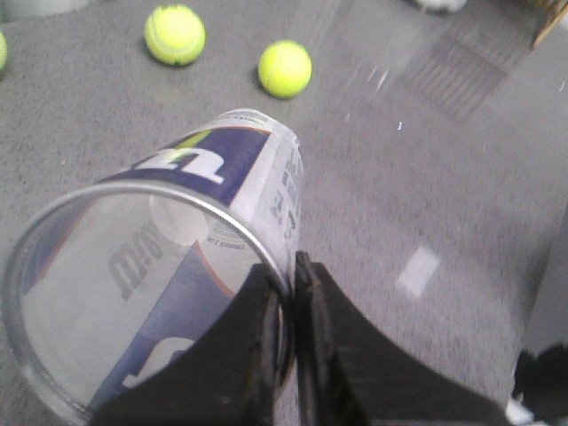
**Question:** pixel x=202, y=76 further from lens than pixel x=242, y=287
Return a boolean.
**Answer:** True

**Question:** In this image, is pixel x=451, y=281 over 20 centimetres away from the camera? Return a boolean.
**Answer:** True

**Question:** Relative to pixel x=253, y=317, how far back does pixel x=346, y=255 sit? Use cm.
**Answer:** 34.5 centimetres

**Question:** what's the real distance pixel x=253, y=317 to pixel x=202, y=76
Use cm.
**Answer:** 47.7 centimetres

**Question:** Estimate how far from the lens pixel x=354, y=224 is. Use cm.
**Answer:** 46.3 centimetres

